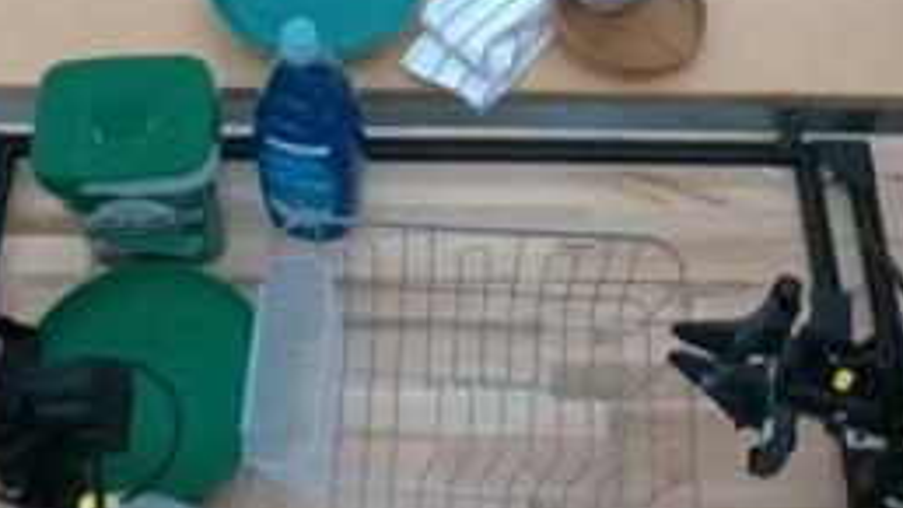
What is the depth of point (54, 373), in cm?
79.7
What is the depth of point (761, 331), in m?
0.899
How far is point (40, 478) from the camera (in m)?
0.892
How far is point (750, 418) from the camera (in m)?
0.869
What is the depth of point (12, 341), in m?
0.804
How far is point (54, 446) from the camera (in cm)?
88.1
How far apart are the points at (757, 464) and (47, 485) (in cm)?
55.5
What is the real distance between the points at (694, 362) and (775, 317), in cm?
8.5
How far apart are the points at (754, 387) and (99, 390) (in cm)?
49.1
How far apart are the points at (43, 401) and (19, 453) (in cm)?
7.9
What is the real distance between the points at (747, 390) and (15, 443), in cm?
56.8
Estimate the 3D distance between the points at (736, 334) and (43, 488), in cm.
57.2
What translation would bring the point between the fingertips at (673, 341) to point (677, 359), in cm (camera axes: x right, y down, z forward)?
-0.1, 1.4, -1.6
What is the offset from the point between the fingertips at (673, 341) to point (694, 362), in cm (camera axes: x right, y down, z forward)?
1.1, 1.6, -2.3
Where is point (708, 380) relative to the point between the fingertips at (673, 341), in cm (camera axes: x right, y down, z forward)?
2.3, 3.0, -2.1
